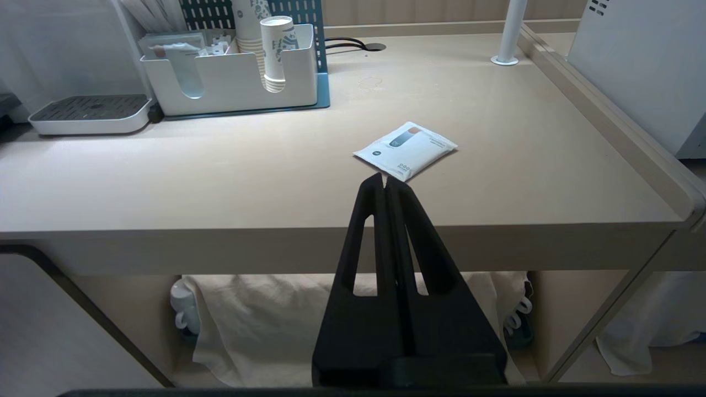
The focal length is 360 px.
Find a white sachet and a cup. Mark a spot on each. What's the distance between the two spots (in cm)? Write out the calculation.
White sachet: pixel (412, 146), depth: about 54.8 cm
Cup: pixel (276, 25), depth: about 58.3 cm
Difference across the image: about 29.6 cm
Depth difference = 58.3 - 54.8 = 3.5 cm
Straight-line distance = sqrt(difference across the image^2 + depth difference^2) = sqrt(29.6^2 + 3.5^2) = 29.8 cm
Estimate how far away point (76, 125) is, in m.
0.617
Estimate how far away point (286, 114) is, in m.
0.654
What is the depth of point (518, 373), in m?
0.785
